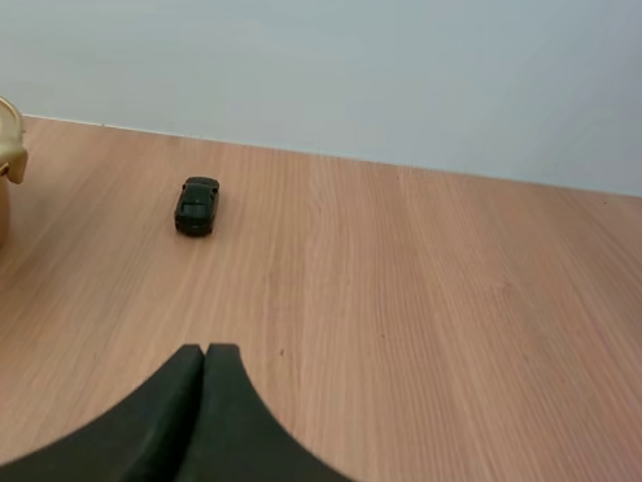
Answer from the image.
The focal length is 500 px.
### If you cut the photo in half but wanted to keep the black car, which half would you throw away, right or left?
right

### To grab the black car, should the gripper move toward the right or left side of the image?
left

